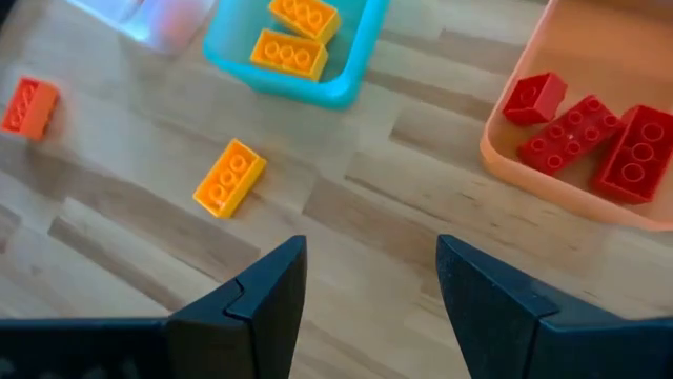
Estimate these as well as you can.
Q: Edge to edge, how wide is the yellow-orange block seen at 228,176? Report lengths in centimeters.
A: 3.7 centimetres
Q: If you measured the yellow-orange block seen at 228,176 with a tape, what would you get along its longest side? Report lengths in centimeters.
A: 6.6 centimetres
Q: How far does the yellow-orange block seen at 228,176 sit from the orange bin seen at 510,145? Report lengths in centimeters.
A: 24.2 centimetres
